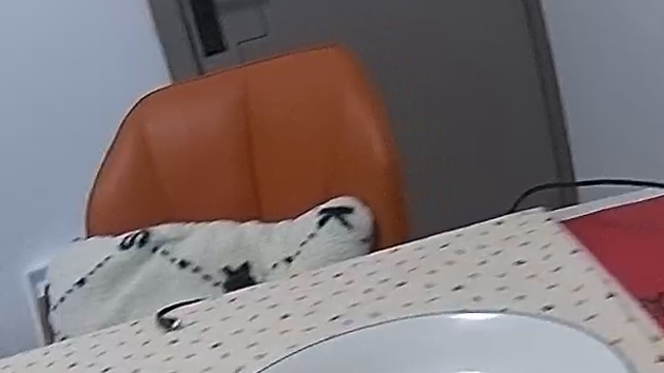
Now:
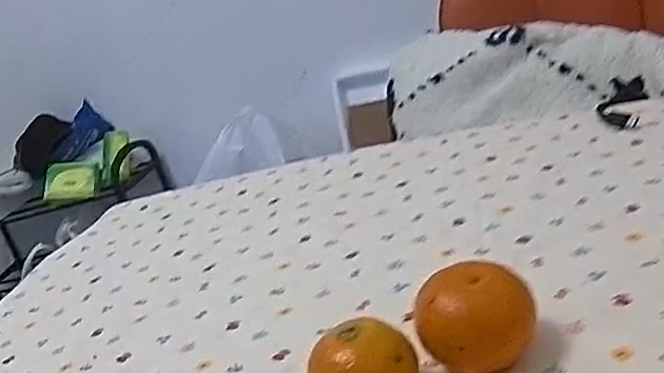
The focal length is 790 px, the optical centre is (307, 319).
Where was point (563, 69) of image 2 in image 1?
[182, 263]
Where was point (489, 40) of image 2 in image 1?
[122, 245]
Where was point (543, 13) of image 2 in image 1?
[171, 212]
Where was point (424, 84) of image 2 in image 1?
[71, 288]
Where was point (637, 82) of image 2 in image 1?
[244, 268]
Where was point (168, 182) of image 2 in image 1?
out of view
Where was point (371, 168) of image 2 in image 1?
out of view
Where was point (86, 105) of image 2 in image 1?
out of view
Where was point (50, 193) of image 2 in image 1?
out of view
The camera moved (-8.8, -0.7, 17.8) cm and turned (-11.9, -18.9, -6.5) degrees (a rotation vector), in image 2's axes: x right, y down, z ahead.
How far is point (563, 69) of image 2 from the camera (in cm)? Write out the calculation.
Match in image 1: (182, 263)
Lens distortion: too large to triangulate
Estimated depth ≈ 79.5 cm
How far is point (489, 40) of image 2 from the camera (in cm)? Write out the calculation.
Match in image 1: (122, 245)
Lens distortion: too large to triangulate
Estimated depth ≈ 83.9 cm
